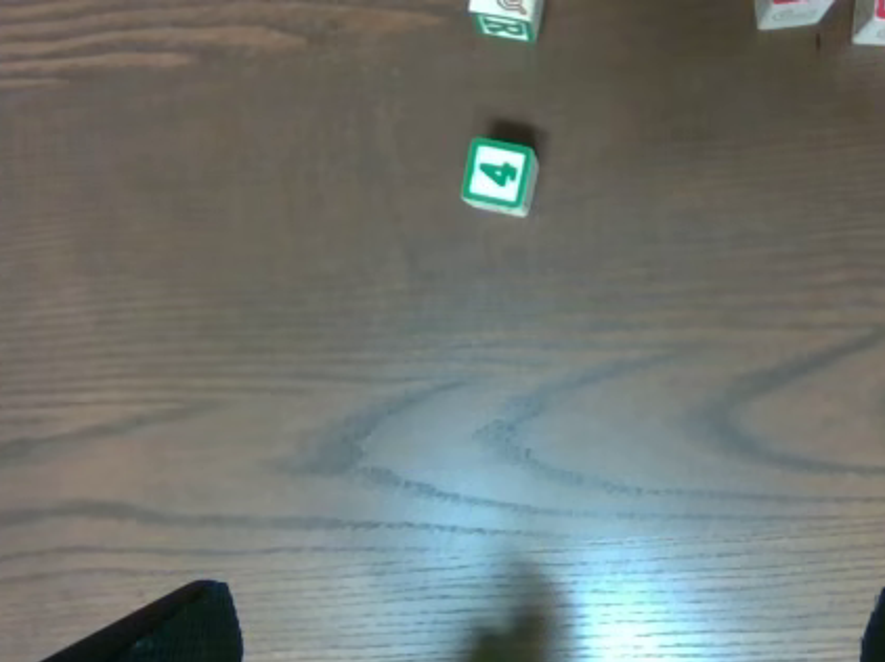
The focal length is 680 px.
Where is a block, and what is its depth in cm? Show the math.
Pixel: (504, 166)
Edges: (467, 171), (533, 183)
Span in pixels = sqrt((533 - 467)^2 + (183 - 171)^2) = 67 px
Real span: about 3.2 cm
Depth = focal length * real span / span in pixels = 680 * 3.2 / 67 = 32.5 cm
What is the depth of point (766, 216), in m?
0.341
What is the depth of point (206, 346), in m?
0.373
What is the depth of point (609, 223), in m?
0.348
